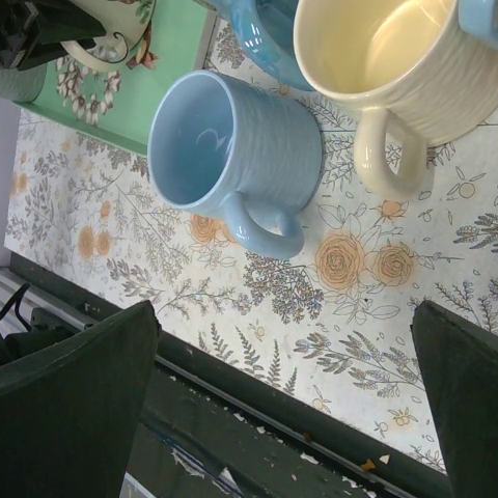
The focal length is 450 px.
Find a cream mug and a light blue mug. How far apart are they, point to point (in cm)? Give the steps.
Cream mug: at (390, 59), depth ~ 29.2 cm
Light blue mug: at (234, 140), depth ~ 26.6 cm
Offset in the image plane ~ 11.5 cm
Depth offset = 29.2 - 26.6 = 2.6 cm
Distance = sqrt(offset in the image plane**2 + depth offset**2) = sqrt(11.5**2 + 2.6**2) = 11.8 cm
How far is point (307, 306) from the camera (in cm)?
33.3
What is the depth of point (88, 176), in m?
0.546
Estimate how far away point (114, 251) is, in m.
0.501
